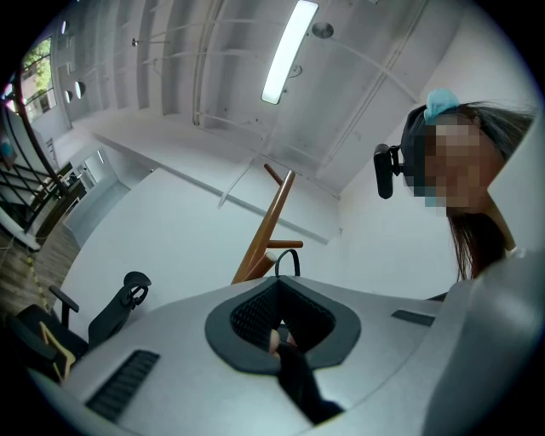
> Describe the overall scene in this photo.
This is a tilted, wide-angle view of a bright indoor room with white walls and a white ceiling with exposed pipes. A pale surface with a dark-rimmed opening fills the foreground, with a wooden post with pegs rising behind it. A person with long dark hair and a blurred face is at the right, wearing a dark head covering with a device attached.
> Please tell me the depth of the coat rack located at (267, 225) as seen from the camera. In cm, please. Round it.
Approx. 29 centimetres
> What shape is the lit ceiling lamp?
The lit ceiling lamp is a long, narrow rectangle.
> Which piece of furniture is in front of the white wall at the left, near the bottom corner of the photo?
A black office chair
